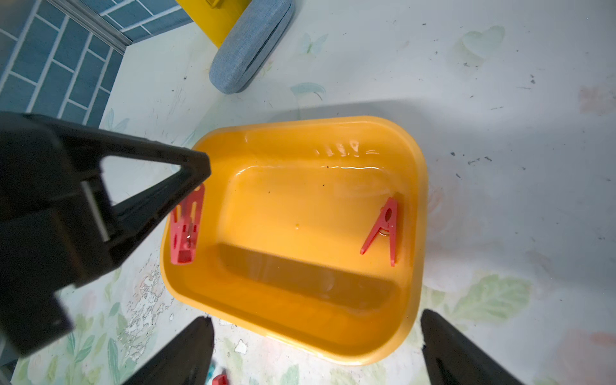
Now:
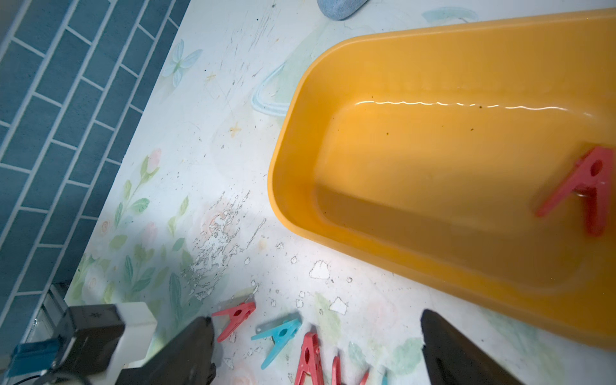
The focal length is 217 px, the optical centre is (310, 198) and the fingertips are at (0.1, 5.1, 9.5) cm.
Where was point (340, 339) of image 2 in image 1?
[243, 376]
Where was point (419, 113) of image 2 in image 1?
[289, 174]
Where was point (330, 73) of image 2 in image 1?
[219, 151]
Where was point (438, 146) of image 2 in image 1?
[303, 200]
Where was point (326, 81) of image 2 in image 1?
[217, 156]
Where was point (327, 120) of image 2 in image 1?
[223, 185]
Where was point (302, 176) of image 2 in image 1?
[204, 240]
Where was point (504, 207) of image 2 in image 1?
[343, 248]
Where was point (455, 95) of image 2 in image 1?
[309, 160]
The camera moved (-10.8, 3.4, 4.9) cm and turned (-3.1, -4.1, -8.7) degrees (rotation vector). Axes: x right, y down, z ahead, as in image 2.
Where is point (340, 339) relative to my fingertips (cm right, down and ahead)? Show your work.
Match in image 1: (243, 376)
Lens distortion: small
Without the rotation = (243, 376) rotated by (3.1, 4.1, 8.7) degrees = (238, 343)
Parallax in x = 238 - 340 = -102 px
Pixels from centre = 238 - 310 = -72 px
Depth = (focal length · move right - pixels from centre · move ahead) / parallax = (217 · (-10.8) - (-72) · 4.9) / (-102) = (-2343.6 - (-352.8)) / (-102) = -1990.8 / (-102) = 19.5 cm
Right of the camera ≈ 2.7 cm
Down from the camera ≈ 11.8 cm
From the fingertips = (right, down, depth) - fingertips = (2.7, 11.8, 19.5) - (0.1, 5.1, 9.5) = (2.6, 6.7, 10.0) cm
If I closed now, would that point be between the fingertips? no
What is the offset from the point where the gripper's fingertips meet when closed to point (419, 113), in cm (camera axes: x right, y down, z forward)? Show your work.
Match in image 1: (289, 174)
Lens distortion: small
Without the rotation = (289, 174) rotated by (3.1, 4.1, 8.7) degrees = (309, 160)
Parallax in x = 309 - 419 = -110 px
Pixels from centre = 309 - 310 = -1 px
Depth = (focal length · move right - pixels from centre · move ahead) / parallax = (217 · (-10.8) - (-1) · 4.9) / (-110) = (-2343.6 - (-4.9)) / (-110) = -2338.7 / (-110) = 21.3 cm
Right of the camera ≈ 10.7 cm
Down from the camera ≈ -7.9 cm
From the fingertips = (right, down, depth) - fingertips = (10.7, -7.9, 21.3) - (0.1, 5.1, 9.5) = (10.6, -13.0, 11.8) cm
If I closed now, would that point be between the fingertips? no
